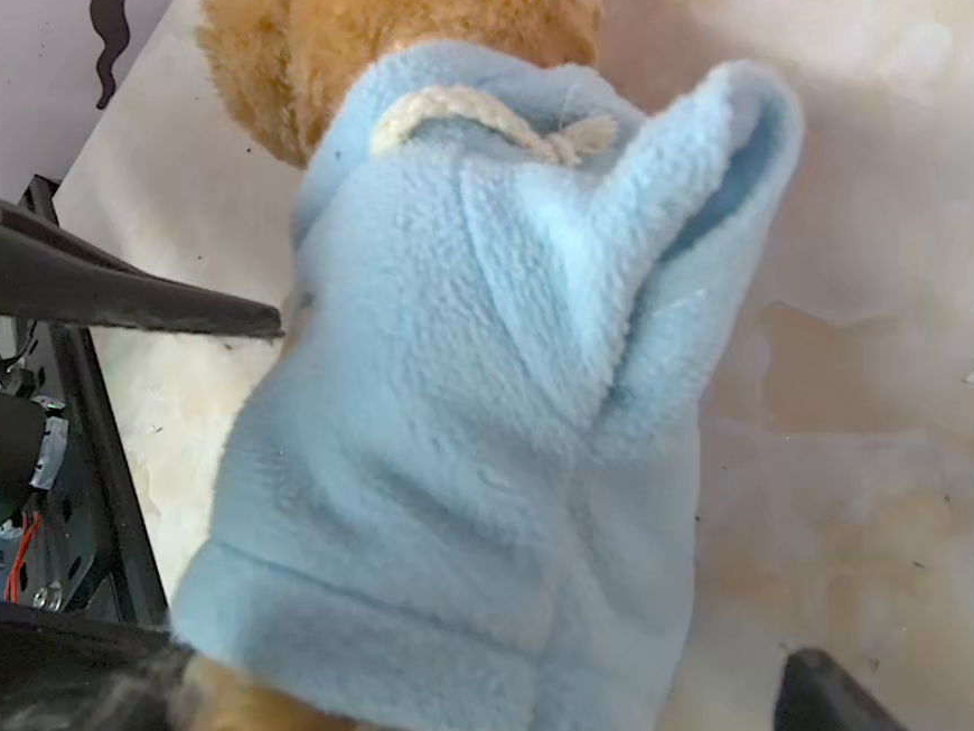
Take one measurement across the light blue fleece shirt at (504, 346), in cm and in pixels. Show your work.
Real size ≈ 10.5 cm
Endpoints: (400, 729), (581, 67)
Apparent size = √((581 − 400)² + (729 − 67)²) = 686 px
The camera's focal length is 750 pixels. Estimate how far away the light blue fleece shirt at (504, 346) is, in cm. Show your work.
Depth = focal length × real size ÷ apparent size = 750 × 10.5 ÷ 686 = 11.5 cm
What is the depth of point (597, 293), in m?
0.10
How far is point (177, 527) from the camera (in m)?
0.32
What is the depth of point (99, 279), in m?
0.14
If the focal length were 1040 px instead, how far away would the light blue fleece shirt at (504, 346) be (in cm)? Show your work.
Depth = focal length × real size ÷ apparent size = 1040 × 10.5 ÷ 686 = 15.9 cm
